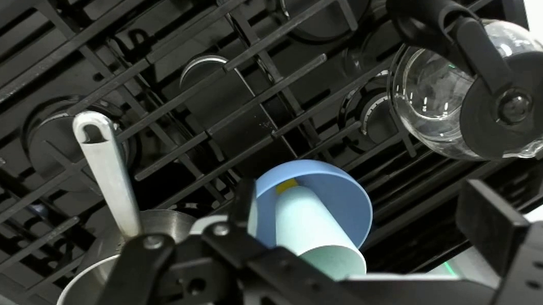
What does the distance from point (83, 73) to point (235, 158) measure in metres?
0.191

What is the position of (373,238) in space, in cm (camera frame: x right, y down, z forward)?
(16.6, 14.1, 60.8)

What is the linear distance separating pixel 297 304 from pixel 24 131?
462 millimetres

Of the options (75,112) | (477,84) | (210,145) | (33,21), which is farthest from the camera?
(210,145)

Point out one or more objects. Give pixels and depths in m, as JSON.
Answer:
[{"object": "black lid", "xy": [516, 105], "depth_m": 0.335}]

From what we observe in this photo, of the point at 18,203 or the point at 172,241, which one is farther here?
the point at 18,203

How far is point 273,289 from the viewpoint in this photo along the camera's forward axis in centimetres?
8.6

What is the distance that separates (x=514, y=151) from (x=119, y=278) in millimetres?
378

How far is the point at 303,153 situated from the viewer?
19.27 inches

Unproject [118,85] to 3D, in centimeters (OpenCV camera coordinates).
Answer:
(-16.0, -7.1, 40.3)

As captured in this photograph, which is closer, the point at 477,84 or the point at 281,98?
the point at 477,84

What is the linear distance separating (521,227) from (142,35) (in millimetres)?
392

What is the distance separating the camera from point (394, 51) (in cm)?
48.0

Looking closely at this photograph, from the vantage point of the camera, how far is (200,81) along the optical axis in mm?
418

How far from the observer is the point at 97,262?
0.392 meters

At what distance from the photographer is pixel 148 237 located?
0.109 meters

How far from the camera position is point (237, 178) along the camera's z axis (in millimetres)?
505

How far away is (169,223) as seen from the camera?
44.7 centimetres
